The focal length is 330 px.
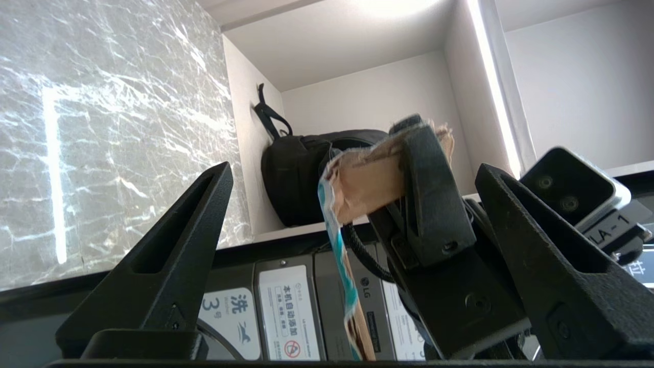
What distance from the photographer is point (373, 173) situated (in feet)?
0.402

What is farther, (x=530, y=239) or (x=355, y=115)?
(x=355, y=115)

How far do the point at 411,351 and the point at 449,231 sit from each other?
1.878ft

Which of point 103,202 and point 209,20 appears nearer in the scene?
point 103,202

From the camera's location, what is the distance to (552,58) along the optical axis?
0.959 m

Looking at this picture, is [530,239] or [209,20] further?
[209,20]

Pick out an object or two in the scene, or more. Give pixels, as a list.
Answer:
- teal-edged strip (335, 230)

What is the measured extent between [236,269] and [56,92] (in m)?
0.456

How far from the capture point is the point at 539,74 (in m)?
0.963

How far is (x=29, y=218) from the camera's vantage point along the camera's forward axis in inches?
12.53

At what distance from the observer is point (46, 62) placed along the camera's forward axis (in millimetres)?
384

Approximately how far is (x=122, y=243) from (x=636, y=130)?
1216 mm

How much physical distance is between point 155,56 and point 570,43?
1084mm

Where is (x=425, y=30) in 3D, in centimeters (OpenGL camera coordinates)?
(27.3, 43.1, -91.6)

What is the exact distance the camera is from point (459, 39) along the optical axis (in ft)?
2.834

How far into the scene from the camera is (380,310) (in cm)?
64.8

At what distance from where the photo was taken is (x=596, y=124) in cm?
91.9

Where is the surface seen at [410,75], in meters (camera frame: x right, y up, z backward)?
(0.263, 0.351, -1.041)
